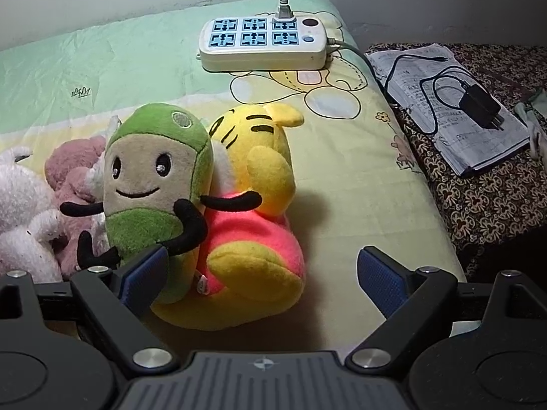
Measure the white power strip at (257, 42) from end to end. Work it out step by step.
Real size ≈ 16.5 cm
Opposite edges: (199, 44), (327, 41)
Size in the image = sqrt((327 - 199)^2 + (44 - 41)^2) = 128 px
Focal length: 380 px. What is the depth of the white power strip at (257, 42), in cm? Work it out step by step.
Depth = focal length * real size / size in the image = 380 * 16.5 / 128 = 49.0 cm
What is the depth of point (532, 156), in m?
0.522
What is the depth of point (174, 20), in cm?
57.3
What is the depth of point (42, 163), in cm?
38.5
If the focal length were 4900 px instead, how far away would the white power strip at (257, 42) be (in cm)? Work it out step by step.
Depth = focal length * real size / size in the image = 4900 * 16.5 / 128 = 631.6 cm
